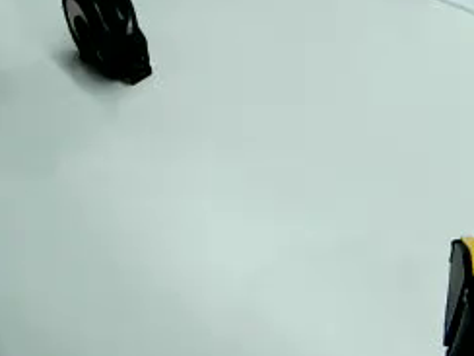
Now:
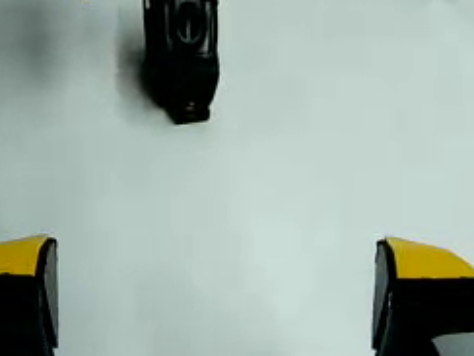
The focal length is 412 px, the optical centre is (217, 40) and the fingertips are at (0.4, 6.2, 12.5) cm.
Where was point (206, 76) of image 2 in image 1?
[139, 43]
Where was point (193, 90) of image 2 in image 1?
[134, 55]
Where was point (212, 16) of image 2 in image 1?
out of view
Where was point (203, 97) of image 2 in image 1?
[143, 57]
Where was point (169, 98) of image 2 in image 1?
[120, 67]
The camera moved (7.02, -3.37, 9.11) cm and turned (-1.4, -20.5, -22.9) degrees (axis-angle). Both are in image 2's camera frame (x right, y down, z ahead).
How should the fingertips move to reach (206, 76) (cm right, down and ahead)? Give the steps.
Same point in image 1: (139, 43)
Lens distortion: small
With the camera's turn undone = (139, 43) rotated by (1.4, 20.5, 22.9) degrees = (291, 32)
Parallax in x = 291 − 206 = 85 px
Pixels from centre = 291 − 217 = 74 px
Depth = (focal length × move right − pixels from centre × move ahead) / parallax = (412 × 7.02 − 74 × 9.11) / 85 = (2892.24 − 674.14) / 85 = 2218.1 / 85 = 26.1 cm
Right of the camera = (x − centre x) × depth / focal length = (206 − 217) × 26.1 / 412 = -0.7 cm
Down from the camera = (y − centre y) × depth / focal length = (76 − 40) × 26.1 / 412 = 2.3 cm
Offset = (right, down, depth) − fingertips = (-0.7, 2.3, 26.1) − (0.4, 6.2, 12.5) = (-1.1, -3.9, 13.6) cm
Between the fingers? no
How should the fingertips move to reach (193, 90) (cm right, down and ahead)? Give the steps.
Same point in image 1: (134, 55)
Lens distortion: small
With the camera's turn undone = (134, 55) rotated by (1.4, 20.5, 22.9) degrees = (282, 41)
Parallax in x = 282 − 193 = 89 px
Pixels from centre = 282 − 217 = 65 px
Depth = (focal length × move right − pixels from centre × move ahead) / parallax = (412 × 7.02 − 65 × 9.11) / 89 = (2892.24 − 592.15) / 89 = 2300.09 / 89 = 25.8 cm
Right of the camera = (x − centre x) × depth / focal length = (193 − 217) × 25.8 / 412 = -1.5 cm
Down from the camera = (y − centre y) × depth / focal length = (90 − 40) × 25.8 / 412 = 3.1 cm
Offset = (right, down, depth) − fingertips = (-1.5, 3.1, 25.8) − (0.4, 6.2, 12.5) = (-1.9, -3.1, 13.3) cm
Between the fingers? no
